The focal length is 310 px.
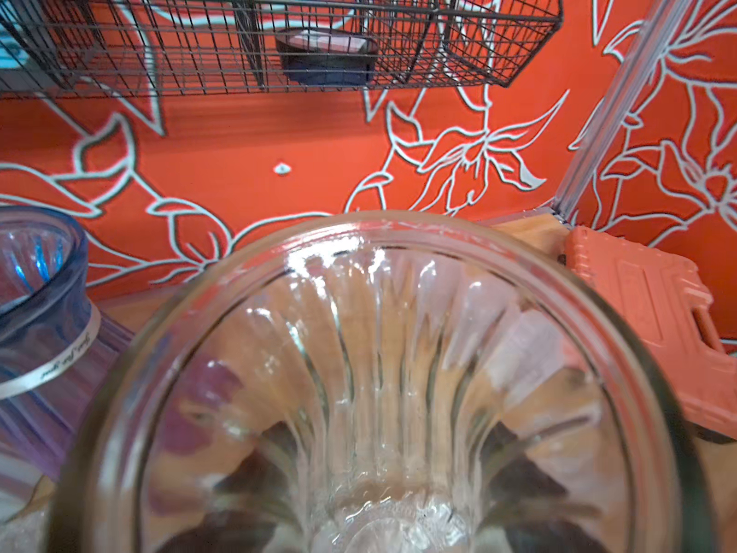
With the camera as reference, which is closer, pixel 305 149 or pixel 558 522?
pixel 558 522

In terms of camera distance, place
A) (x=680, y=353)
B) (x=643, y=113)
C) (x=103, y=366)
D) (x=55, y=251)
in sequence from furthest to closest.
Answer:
(x=643, y=113) → (x=680, y=353) → (x=103, y=366) → (x=55, y=251)

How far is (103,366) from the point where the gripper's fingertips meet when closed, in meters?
0.212

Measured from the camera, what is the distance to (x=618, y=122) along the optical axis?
524mm

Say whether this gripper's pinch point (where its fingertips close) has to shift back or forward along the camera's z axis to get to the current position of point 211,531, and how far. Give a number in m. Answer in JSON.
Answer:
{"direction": "back", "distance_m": 0.032}

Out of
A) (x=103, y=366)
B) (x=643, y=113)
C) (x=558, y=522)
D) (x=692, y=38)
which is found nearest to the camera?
(x=558, y=522)

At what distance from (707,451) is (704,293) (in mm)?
201

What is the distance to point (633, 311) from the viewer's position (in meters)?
0.374

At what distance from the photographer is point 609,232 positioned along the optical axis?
1.904ft

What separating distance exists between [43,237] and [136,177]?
204mm

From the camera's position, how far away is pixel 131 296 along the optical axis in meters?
0.440

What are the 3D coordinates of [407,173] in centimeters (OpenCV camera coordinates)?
(6.3, -15.2, 48.1)

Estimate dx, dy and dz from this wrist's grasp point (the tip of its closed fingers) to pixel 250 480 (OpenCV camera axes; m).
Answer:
(-0.035, -0.003, -0.020)

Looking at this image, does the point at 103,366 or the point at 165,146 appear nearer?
the point at 103,366

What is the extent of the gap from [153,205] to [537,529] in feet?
1.491

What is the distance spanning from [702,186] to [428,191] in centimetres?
41.8

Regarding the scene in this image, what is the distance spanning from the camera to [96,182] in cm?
35.4

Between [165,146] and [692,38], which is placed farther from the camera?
[692,38]

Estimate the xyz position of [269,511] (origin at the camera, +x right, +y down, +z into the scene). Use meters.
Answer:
(-0.024, 0.054, 0.080)

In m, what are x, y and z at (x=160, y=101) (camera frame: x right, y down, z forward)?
(-0.208, -0.166, 0.325)

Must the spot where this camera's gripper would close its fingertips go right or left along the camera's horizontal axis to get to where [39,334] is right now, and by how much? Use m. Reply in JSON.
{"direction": "left", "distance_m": 0.173}

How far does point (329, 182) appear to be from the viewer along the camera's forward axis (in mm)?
446

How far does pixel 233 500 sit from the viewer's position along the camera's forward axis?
0.071 m

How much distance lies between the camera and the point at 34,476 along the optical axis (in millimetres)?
290

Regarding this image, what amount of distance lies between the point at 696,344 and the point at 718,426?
87 mm

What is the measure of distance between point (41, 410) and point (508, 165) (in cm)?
62.1

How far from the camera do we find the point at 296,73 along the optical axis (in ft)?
0.757
